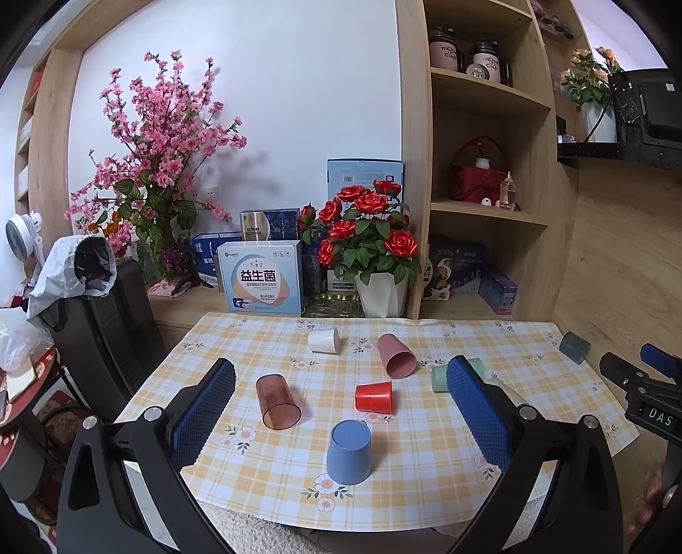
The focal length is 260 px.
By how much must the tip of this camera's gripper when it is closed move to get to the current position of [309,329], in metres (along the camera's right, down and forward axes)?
(-0.086, 0.099, 0.618)

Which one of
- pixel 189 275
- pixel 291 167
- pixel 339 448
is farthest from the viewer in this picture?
pixel 189 275

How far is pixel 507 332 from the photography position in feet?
2.304

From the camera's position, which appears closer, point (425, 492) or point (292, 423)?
point (425, 492)

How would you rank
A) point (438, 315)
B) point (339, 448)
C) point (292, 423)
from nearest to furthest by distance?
point (339, 448)
point (292, 423)
point (438, 315)

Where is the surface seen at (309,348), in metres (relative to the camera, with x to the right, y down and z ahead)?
(-0.077, 0.170, 0.664)

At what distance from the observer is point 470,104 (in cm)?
68.1

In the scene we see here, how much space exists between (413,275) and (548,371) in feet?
1.568

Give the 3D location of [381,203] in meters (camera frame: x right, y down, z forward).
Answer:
(0.098, -0.184, 0.583)

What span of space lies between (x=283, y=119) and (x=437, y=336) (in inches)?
38.55

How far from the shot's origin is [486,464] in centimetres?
32.1

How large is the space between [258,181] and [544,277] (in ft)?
3.766

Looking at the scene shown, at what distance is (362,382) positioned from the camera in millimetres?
551

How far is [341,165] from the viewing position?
88.3 cm

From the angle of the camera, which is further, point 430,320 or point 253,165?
point 253,165

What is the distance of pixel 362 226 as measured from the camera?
615 millimetres

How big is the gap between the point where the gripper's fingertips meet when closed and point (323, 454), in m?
0.357

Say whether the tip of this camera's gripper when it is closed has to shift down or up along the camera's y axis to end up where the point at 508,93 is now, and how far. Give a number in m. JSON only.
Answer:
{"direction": "up", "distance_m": 0.580}

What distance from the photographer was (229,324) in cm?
76.5

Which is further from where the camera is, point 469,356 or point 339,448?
point 469,356

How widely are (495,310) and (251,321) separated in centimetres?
87.4

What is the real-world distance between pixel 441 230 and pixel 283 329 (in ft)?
2.379

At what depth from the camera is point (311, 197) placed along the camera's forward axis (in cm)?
102.1

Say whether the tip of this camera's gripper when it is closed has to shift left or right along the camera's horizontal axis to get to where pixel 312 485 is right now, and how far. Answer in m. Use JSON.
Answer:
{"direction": "left", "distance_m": 0.042}

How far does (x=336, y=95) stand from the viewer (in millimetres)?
845

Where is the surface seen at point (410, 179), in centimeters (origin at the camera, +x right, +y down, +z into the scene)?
(22.8, -33.2, 77.2)

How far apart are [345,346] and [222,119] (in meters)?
1.048
